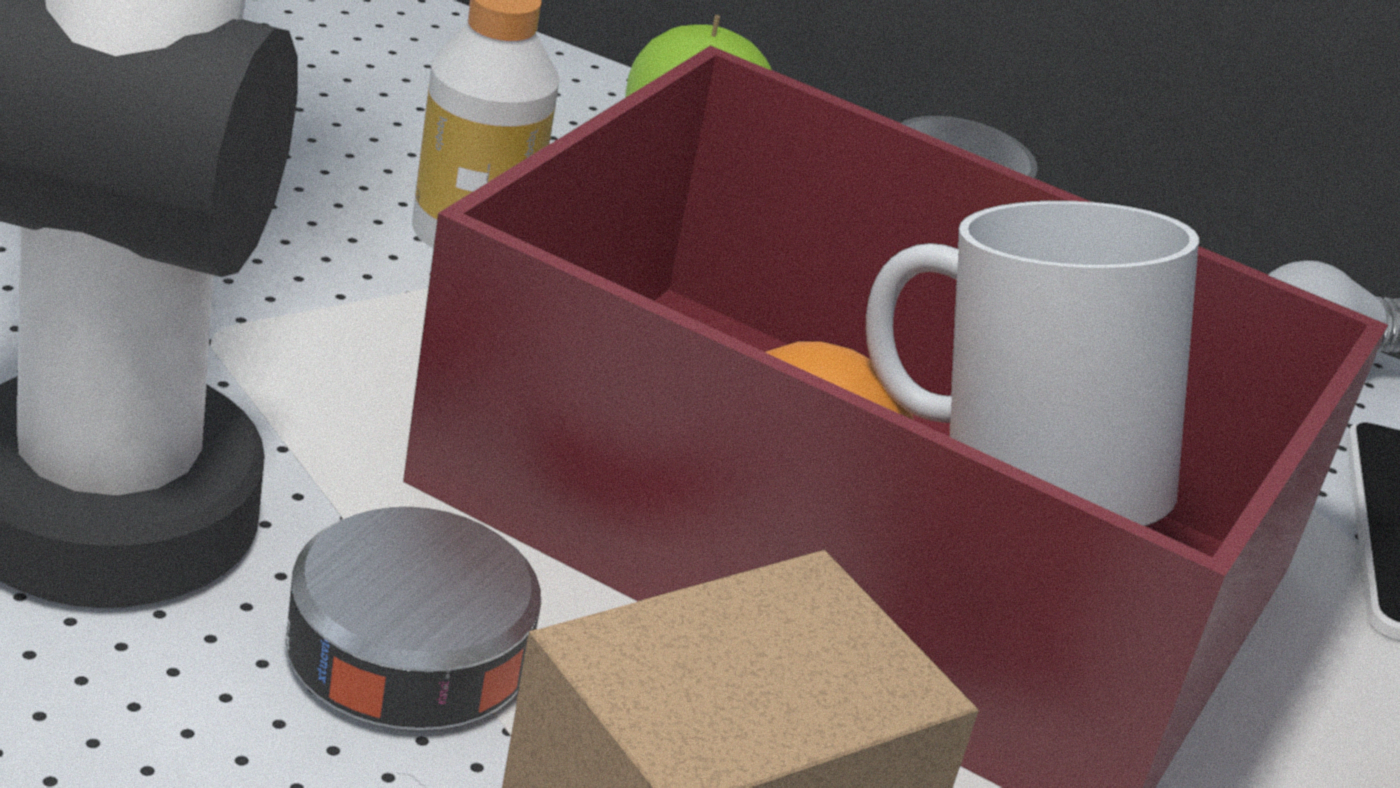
Q: Can you see whether the mug located at (x=1061, y=345) or the bottle located at (x=483, y=106) is farther from the camera?
A: The bottle
Q: In the actual world, pixel (x=1063, y=149) is how far from the bottle located at (x=483, y=106) in inches?
A: Roughly 21.1 inches
Q: Tell me the distance from the camera to the can located at (x=411, y=617). I need it in inches.
A: Roughly 29.9 inches
Q: Which of these is closer to the viewer: pixel (x=1314, y=733) or pixel (x=428, y=219)?
A: Pixel (x=1314, y=733)
